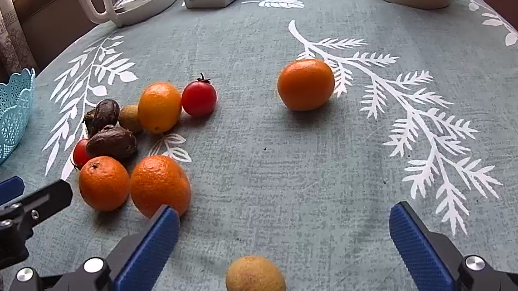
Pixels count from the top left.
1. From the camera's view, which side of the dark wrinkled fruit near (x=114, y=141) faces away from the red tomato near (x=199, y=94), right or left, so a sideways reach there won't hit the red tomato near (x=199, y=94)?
left
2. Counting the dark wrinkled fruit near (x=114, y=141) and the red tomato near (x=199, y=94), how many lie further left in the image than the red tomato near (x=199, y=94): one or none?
one
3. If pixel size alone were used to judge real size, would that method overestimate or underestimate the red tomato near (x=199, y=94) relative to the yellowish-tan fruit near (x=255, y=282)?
underestimate
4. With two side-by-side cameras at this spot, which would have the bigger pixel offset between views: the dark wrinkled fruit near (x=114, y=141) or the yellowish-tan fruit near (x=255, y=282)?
the yellowish-tan fruit
